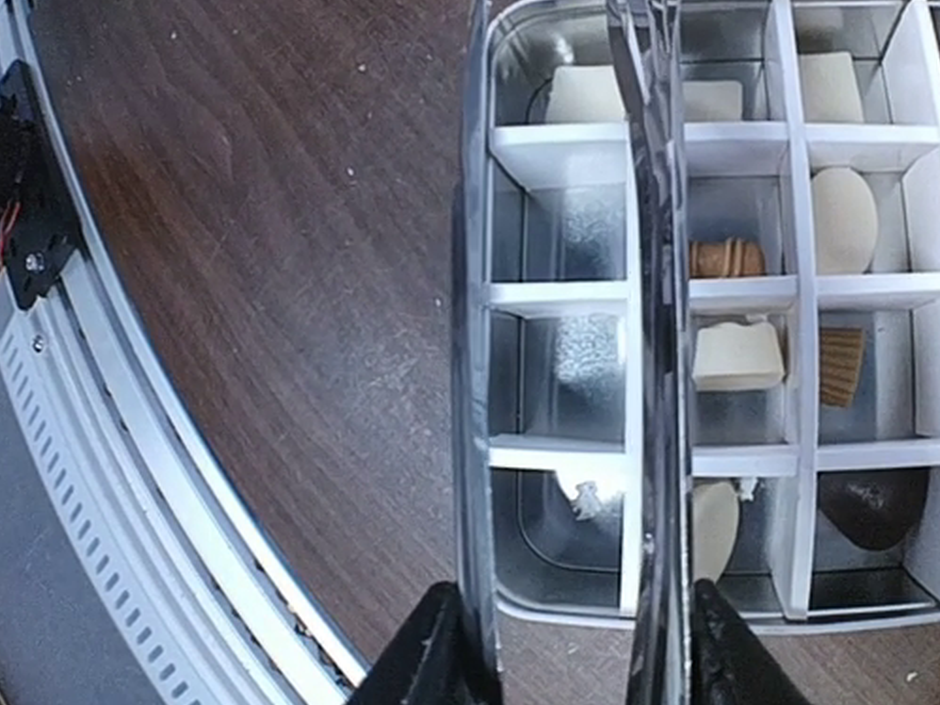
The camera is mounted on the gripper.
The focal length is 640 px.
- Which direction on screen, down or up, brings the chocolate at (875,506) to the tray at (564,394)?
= up
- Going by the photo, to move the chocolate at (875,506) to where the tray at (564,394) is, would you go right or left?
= left
